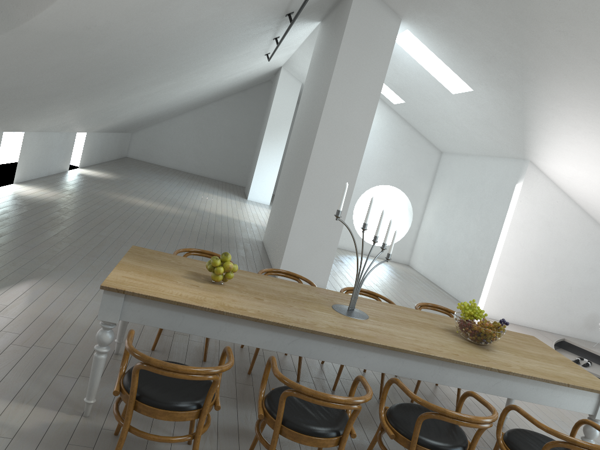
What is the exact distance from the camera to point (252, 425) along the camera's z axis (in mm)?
3347

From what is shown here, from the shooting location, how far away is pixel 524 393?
3.32 meters

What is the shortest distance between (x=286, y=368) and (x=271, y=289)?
1071 mm

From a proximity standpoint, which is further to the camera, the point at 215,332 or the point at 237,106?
the point at 237,106

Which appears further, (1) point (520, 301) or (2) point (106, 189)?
(2) point (106, 189)

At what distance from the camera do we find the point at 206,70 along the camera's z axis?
9.86 meters

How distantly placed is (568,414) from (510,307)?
3.54 metres

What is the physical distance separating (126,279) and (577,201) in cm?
764

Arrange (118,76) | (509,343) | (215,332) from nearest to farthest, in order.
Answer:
(215,332), (509,343), (118,76)

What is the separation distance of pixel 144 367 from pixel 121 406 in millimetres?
1082

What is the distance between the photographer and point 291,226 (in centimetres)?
710

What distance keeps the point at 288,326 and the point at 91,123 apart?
9.82 meters

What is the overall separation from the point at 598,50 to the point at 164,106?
11.3m

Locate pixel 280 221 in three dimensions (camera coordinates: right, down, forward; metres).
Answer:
(-0.31, 0.19, 8.21)

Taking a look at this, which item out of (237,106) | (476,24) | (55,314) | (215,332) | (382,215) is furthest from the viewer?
(237,106)

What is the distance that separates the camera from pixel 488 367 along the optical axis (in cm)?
321

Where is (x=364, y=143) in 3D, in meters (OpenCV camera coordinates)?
(0.88, -0.90, 7.08)

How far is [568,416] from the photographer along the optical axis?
16.5 ft

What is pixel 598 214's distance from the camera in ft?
26.8

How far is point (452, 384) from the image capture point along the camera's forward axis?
323 cm

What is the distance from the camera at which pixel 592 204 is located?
26.1 ft

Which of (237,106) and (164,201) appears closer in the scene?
(164,201)

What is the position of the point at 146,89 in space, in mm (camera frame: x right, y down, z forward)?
(-2777, -2157, 9378)
